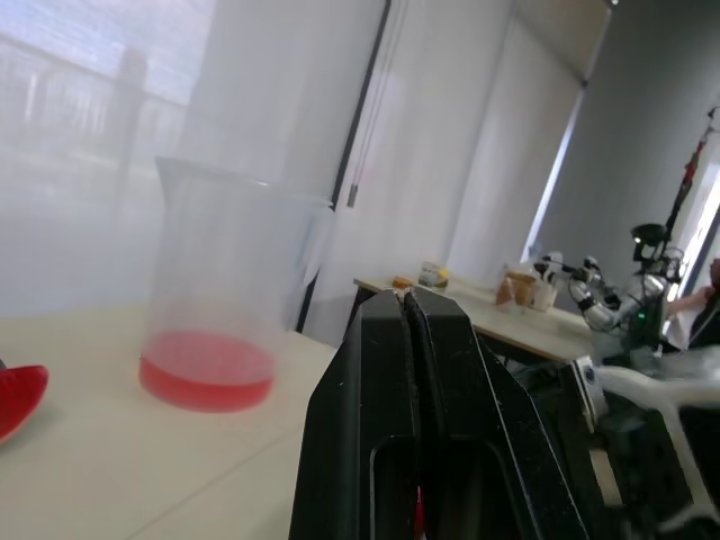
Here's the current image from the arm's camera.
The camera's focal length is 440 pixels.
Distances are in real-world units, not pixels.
Straight-line distance, the spot at pixel (127, 114) to the spot at pixel (17, 368): 0.57 m.
When the spot at pixel (446, 302) and the spot at pixel (17, 368) are compared by camera distance, the farther is the spot at pixel (17, 368).
Between the spot at pixel (127, 114) and the spot at pixel (630, 377), the one lying at greater depth is the spot at pixel (127, 114).
